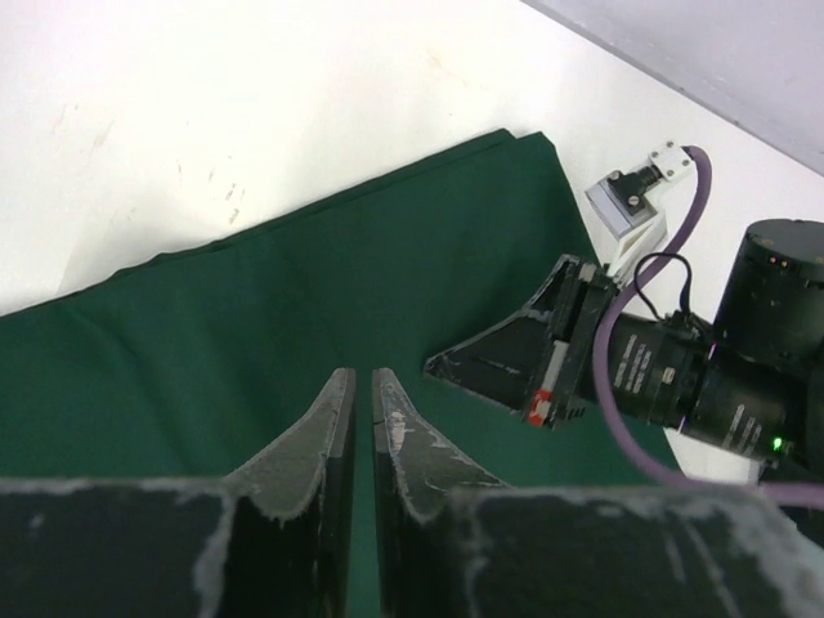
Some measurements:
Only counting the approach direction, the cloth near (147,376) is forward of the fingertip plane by 95 mm.
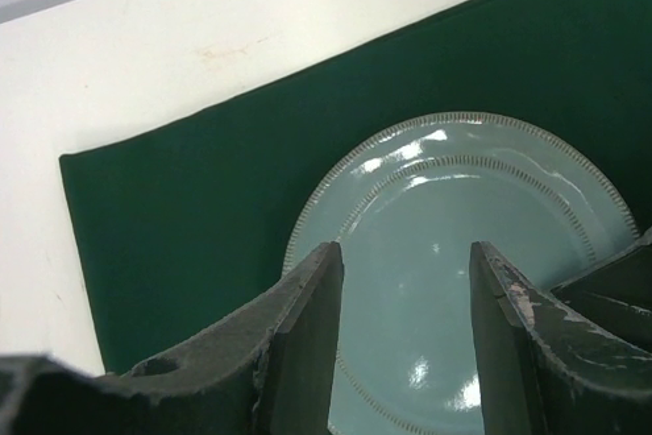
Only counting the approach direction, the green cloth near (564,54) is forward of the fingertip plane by 247 mm.
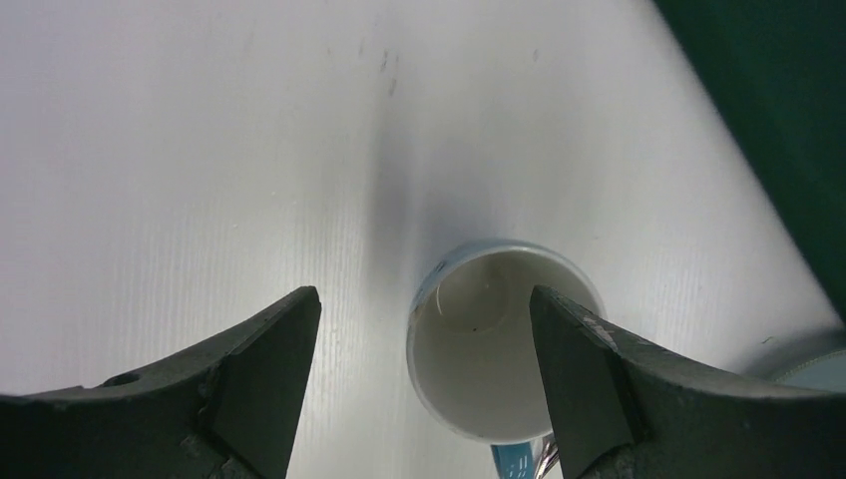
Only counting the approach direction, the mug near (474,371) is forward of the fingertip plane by 12 mm.
